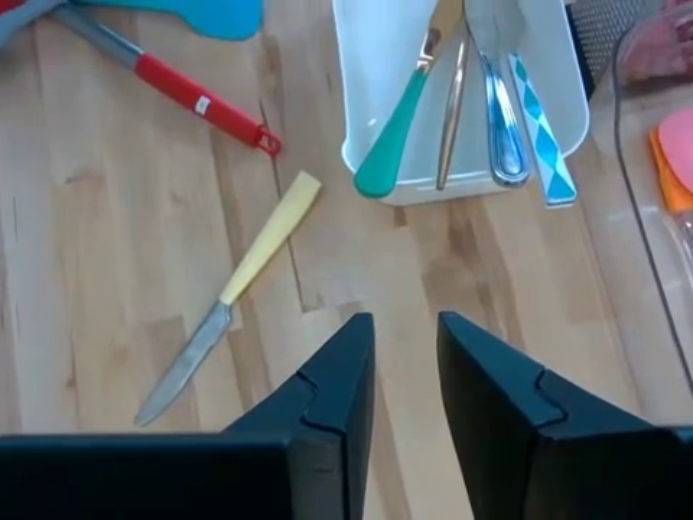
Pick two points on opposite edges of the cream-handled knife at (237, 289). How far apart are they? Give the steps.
Actual span ≈ 21.1 cm
Opposite edges: (146, 424), (313, 177)
Apparent span = √((313 - 146)² + (424 - 177)²) = 298 px
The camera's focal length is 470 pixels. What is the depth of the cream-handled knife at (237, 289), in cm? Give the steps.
Distance from the camera = focal length × actual span / apparent span = 470 × 21.1 / 298 = 33.3 cm
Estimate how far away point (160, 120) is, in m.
0.365
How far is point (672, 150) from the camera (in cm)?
31.3
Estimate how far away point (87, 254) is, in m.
0.354
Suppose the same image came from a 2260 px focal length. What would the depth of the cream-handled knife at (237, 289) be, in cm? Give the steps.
Distance from the camera = focal length × actual span / apparent span = 2260 × 21.1 / 298 = 160.0 cm
